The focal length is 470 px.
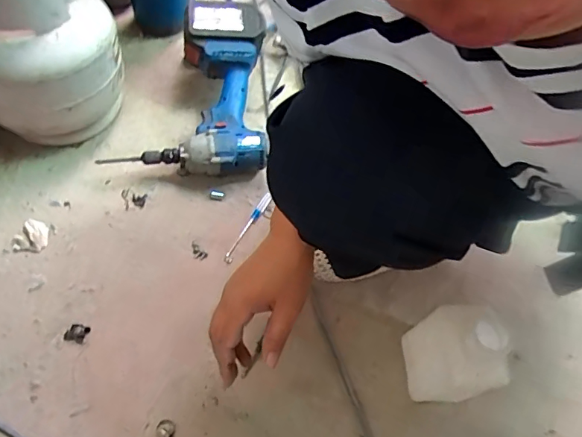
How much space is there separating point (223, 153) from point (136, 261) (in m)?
0.186

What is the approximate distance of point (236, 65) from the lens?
27.54 inches

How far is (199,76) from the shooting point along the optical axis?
2.595 feet

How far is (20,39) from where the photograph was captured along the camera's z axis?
54.0cm

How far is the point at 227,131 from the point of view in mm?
656

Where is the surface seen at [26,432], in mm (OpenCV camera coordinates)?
(-285, 231, 479)

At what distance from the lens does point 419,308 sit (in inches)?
24.93

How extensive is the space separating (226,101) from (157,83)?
16.1 centimetres

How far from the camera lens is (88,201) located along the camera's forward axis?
0.630 m

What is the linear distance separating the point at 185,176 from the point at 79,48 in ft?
0.706

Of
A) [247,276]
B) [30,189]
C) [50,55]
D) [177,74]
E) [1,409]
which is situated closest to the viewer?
[247,276]

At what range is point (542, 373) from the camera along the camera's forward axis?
600 millimetres

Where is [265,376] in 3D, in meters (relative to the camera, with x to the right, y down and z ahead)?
(-0.031, 0.188, 0.555)

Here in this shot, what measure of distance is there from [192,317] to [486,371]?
0.333 meters

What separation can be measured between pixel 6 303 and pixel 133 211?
7.71 inches

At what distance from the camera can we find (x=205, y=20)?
0.684 meters

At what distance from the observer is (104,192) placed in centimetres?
64.2

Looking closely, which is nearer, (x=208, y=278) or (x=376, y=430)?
(x=376, y=430)

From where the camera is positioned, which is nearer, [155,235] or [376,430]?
[376,430]

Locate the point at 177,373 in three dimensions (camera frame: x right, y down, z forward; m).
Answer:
(-0.135, 0.184, 0.545)

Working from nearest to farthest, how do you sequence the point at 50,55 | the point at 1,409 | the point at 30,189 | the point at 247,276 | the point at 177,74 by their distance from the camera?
the point at 247,276 < the point at 1,409 < the point at 50,55 < the point at 30,189 < the point at 177,74

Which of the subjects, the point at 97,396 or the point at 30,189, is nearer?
the point at 97,396

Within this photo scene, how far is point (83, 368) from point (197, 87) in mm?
466
